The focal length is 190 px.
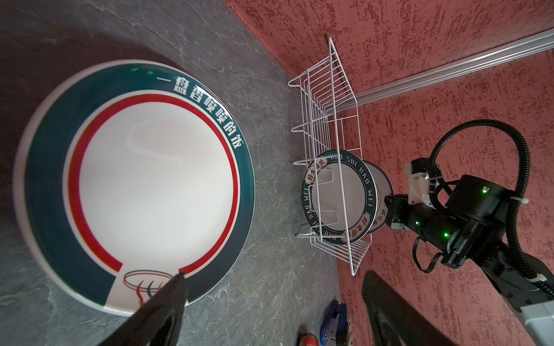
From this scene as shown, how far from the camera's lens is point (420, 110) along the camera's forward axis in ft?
2.07

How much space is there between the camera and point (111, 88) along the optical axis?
14.7cm

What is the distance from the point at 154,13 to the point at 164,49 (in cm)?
3.3

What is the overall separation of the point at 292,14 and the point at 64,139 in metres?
0.40

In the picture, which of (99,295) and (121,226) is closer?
(99,295)

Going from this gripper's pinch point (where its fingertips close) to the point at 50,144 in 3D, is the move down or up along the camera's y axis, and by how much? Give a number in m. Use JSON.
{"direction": "up", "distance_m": 0.067}

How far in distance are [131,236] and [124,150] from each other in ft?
0.22

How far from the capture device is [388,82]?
65.2 centimetres

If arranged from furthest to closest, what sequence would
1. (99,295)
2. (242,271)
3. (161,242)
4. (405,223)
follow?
(405,223)
(242,271)
(161,242)
(99,295)

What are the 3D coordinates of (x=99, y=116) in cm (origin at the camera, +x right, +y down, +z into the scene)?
(-13.0, -3.8, 14.4)

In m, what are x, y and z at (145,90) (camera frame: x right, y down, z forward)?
(-0.114, -0.067, 0.172)

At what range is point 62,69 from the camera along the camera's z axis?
143 millimetres

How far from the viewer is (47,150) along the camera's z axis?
11.5cm

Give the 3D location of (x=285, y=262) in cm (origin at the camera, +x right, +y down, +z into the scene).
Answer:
(2.0, 16.3, 37.4)

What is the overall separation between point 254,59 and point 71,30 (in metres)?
0.27

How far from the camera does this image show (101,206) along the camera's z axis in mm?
145

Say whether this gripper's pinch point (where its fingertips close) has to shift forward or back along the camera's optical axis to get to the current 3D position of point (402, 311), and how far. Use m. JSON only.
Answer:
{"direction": "back", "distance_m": 0.026}

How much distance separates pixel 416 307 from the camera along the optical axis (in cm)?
60.2

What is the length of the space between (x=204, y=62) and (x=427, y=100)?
2.262 feet

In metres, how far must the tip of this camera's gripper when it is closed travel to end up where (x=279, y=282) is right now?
0.29

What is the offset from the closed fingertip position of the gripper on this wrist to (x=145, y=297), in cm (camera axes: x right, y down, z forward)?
(-9.7, 3.8, 5.4)

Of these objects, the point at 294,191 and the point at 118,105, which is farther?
the point at 294,191

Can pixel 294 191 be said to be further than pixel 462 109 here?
No

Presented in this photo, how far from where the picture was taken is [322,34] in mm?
423

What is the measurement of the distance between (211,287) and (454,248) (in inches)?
14.57

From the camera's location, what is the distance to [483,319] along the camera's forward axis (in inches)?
20.74

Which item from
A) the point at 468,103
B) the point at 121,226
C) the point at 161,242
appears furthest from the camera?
the point at 468,103
